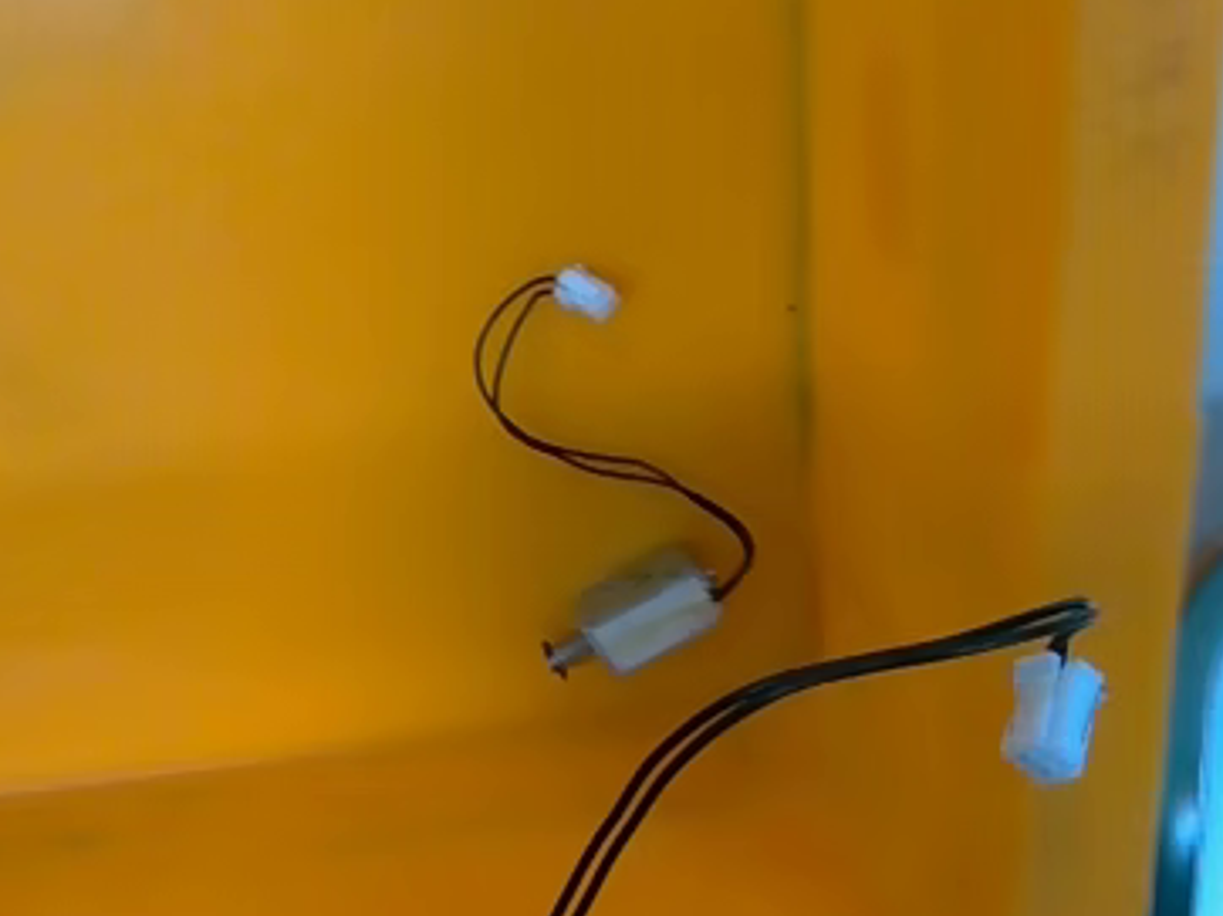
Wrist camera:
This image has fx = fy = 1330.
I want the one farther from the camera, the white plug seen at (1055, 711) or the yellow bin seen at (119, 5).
yellow bin
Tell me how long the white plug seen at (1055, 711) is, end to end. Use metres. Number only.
0.015
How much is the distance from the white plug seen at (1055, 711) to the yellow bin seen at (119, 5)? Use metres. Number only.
0.144
